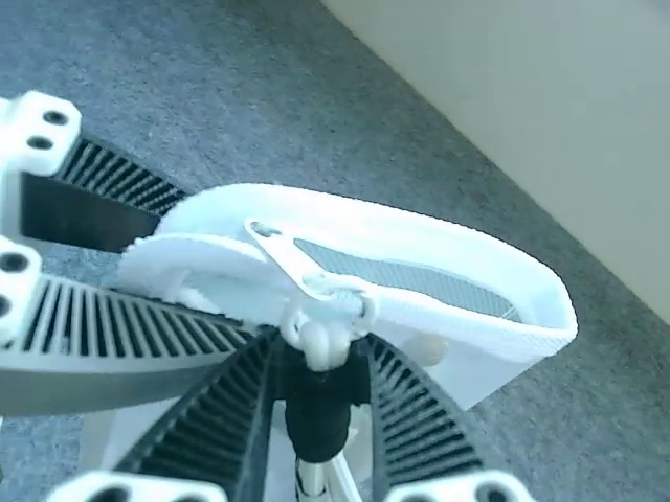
Pixel 306,139 — depth? Answer: Around 50.2 centimetres.
Which of pixel 111,482 and pixel 392,103 is at the front, depth-wise? Answer: Pixel 111,482.
Note to self: check how much farther pixel 411,42 is from the camera than pixel 404,460. Answer: Around 51.6 centimetres.
What is the distance between pixel 392,103 and pixel 302,25, measured point to point? Answer: Around 16.1 centimetres.
What distance is pixel 613,437 from the camera at? Answer: Around 41.3 centimetres.
